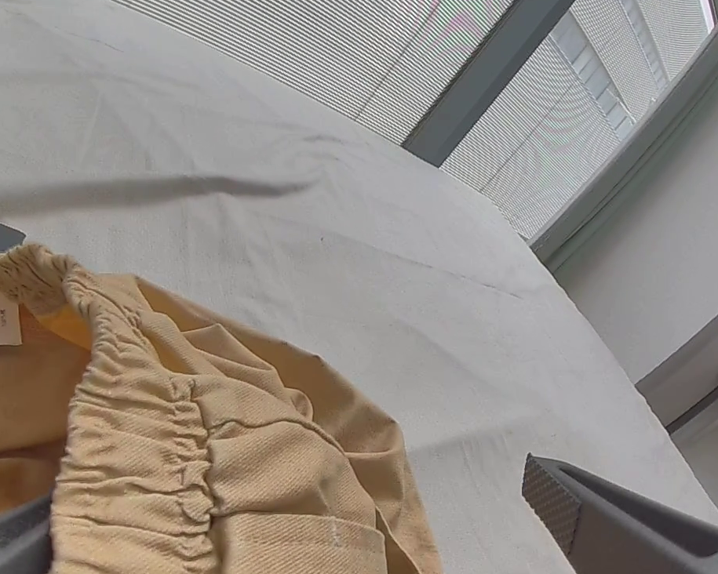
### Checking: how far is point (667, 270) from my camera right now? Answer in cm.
173.2 cm from the camera.

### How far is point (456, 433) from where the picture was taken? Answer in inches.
Its depth is about 15.3 in.

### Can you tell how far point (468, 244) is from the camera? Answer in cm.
91.8 cm.

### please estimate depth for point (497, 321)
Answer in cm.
Roughly 67.3 cm from the viewpoint.

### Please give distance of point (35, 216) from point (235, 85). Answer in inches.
roughly 23.9 in

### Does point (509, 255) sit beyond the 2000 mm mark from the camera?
no

